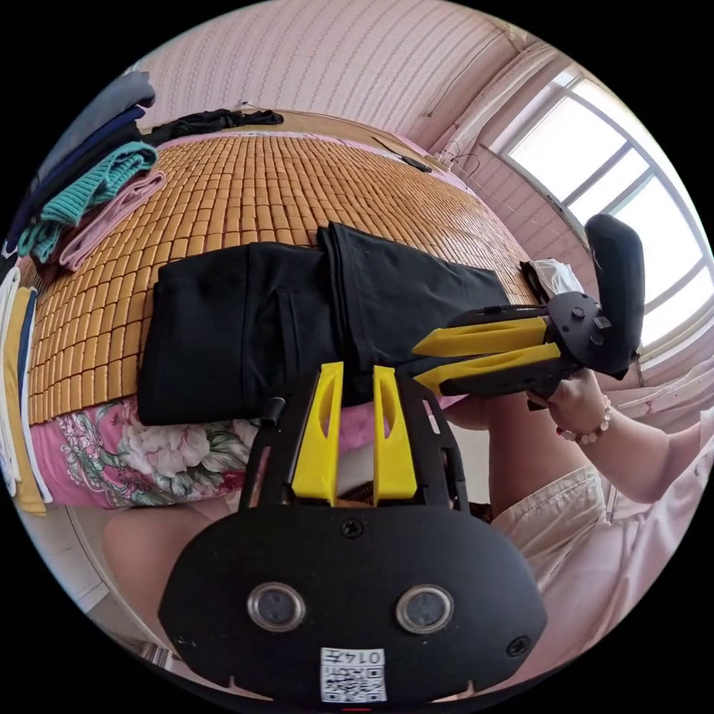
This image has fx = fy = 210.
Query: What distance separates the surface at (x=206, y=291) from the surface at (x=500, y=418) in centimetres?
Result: 56.5 cm
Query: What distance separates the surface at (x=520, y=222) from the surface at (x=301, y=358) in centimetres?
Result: 211.6 cm
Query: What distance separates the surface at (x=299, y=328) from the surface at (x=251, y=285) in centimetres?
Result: 7.8 cm
